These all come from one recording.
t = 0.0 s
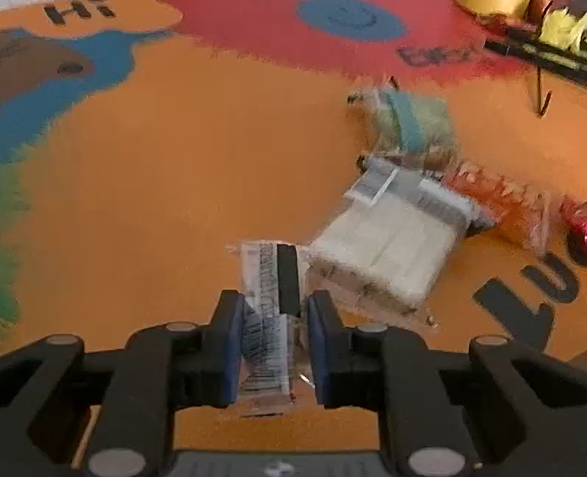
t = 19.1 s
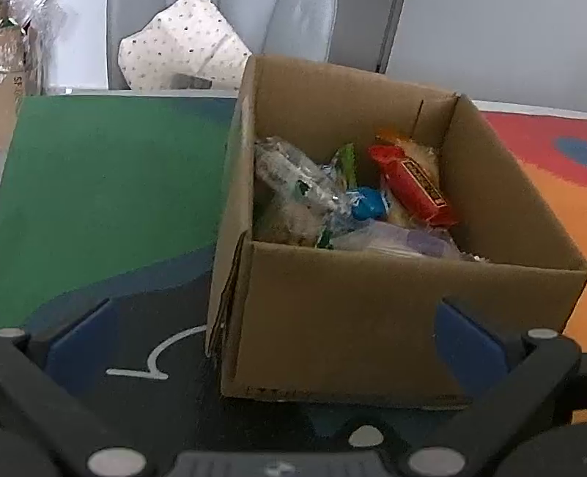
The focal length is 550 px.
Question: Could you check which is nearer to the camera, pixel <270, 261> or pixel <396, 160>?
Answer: Pixel <270, 261>

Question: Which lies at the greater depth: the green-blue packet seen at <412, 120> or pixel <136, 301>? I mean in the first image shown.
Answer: The green-blue packet seen at <412, 120>

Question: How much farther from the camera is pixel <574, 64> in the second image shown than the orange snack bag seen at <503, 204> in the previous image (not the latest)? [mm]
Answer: 1012 millimetres

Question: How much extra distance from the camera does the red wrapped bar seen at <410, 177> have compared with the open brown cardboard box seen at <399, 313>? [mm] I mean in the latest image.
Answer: Roughly 121 millimetres

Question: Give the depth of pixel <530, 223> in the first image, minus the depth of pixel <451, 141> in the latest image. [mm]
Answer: -127 millimetres

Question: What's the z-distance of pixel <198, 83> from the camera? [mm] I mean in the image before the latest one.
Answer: Roughly 319 millimetres

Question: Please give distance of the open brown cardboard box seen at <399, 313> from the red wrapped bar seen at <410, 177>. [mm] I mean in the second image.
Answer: Roughly 142 millimetres

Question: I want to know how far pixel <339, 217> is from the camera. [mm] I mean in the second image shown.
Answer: Roughly 301 millimetres

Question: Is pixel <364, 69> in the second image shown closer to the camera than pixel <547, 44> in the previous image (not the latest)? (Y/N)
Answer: N

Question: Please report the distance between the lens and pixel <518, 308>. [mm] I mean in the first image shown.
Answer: Roughly 233 millimetres

